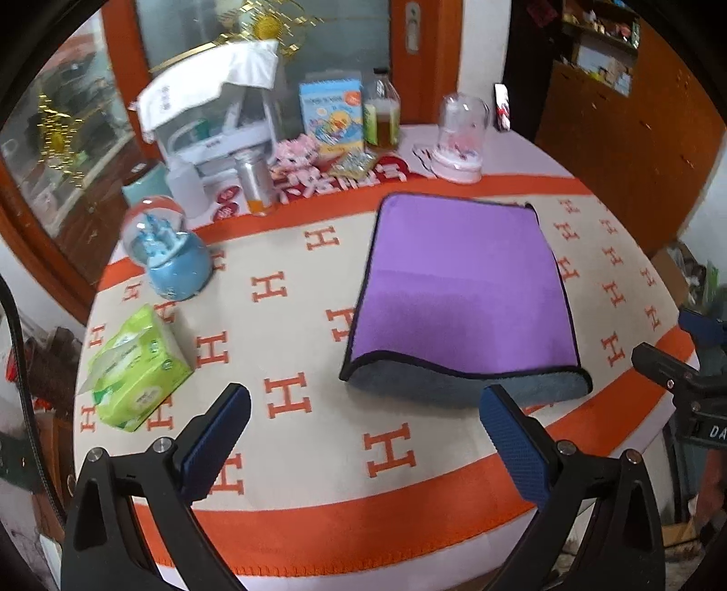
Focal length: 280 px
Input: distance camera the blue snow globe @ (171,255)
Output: 30.0 cm
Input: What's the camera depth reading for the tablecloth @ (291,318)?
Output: 32.9 cm
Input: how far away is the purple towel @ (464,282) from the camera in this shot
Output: 34.4 cm
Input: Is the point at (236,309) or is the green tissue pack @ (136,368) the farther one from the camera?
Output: the point at (236,309)
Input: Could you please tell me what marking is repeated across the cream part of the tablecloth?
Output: It has orange marks shaped like the letter H.
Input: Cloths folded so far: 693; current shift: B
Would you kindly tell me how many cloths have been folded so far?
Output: 693 cloths
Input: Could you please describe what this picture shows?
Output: A purple cloth with a dark edge lies on a covered table between black gripper fingers, with a green packet, a blue snow globe, a bottle and other small items around it.
